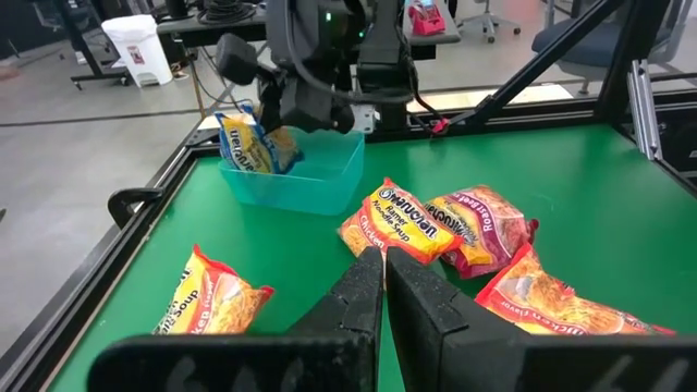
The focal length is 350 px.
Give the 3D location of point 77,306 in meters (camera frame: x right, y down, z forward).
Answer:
(-0.302, 0.118, 0.385)

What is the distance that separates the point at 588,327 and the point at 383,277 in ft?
0.908

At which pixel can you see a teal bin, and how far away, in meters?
(312, 187), 0.452 meters

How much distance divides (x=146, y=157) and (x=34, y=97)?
241.9 cm

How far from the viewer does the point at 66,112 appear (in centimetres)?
326.1

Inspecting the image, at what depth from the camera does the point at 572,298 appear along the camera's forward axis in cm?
30.7

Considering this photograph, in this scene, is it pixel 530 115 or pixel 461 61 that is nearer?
pixel 530 115

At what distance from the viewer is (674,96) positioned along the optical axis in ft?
1.933

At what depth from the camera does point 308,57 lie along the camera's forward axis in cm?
33.8

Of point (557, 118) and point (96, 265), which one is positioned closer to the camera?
point (96, 265)

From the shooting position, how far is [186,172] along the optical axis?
60.5 cm

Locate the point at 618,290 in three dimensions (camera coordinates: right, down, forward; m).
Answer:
(0.263, 0.090, 0.345)

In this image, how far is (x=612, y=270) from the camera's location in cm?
36.3

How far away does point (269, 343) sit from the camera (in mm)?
35

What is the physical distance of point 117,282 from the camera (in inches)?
16.78

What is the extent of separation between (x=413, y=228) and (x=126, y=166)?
2.568 metres

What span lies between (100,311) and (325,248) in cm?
26.4

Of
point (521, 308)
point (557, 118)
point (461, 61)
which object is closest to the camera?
point (521, 308)
